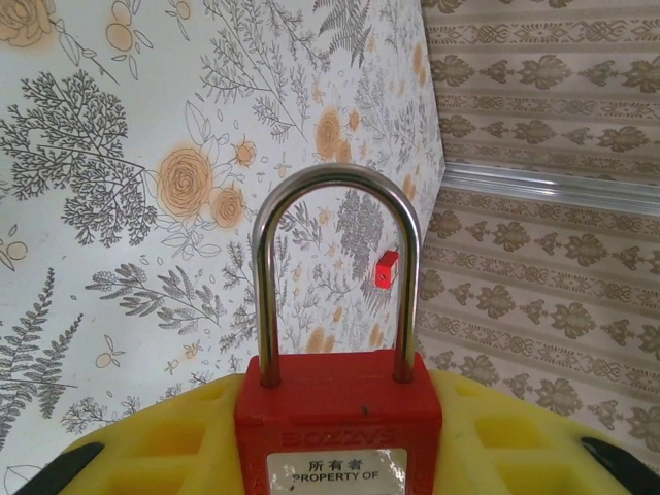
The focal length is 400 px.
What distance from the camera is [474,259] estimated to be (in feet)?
2.698

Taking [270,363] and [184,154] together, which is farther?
[184,154]

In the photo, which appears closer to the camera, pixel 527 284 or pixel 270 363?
pixel 270 363

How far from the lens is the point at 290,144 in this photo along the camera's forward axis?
317 millimetres

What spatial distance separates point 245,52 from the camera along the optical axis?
0.822 ft

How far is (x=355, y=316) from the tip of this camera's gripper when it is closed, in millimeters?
445

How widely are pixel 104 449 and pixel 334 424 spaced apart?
38 millimetres

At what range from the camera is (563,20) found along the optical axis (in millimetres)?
505

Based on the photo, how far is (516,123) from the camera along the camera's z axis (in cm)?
70.4

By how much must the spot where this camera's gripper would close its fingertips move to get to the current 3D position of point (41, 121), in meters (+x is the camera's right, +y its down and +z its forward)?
(-0.117, -0.085, 0.064)

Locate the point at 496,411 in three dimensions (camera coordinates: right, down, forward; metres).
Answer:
(0.029, 0.029, 0.072)

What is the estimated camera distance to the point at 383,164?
1.686 ft

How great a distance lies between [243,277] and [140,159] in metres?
0.122

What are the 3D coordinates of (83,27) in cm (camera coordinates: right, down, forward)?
(-10.3, -9.1, 16.4)

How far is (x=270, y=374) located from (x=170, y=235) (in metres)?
0.170

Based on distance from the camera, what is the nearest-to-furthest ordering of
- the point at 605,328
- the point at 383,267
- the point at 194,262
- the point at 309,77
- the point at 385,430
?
the point at 385,430, the point at 194,262, the point at 309,77, the point at 383,267, the point at 605,328

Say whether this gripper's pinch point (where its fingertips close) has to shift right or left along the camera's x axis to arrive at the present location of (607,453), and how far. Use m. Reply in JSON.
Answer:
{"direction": "right", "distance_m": 0.039}

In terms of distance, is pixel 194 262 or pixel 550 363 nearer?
pixel 194 262

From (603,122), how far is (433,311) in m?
0.438

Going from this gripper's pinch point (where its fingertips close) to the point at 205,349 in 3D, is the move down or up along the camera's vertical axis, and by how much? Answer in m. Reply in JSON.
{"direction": "down", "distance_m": 0.035}

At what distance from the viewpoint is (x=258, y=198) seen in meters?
0.294

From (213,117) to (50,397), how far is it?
0.168 metres

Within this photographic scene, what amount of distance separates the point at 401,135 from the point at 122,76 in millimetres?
425

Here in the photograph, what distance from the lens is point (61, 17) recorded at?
0.156m

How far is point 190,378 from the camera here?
10.54 inches

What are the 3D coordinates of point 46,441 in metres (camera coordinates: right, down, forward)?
(-0.135, 0.091, 0.187)

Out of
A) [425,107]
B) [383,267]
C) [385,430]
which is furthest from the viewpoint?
[425,107]
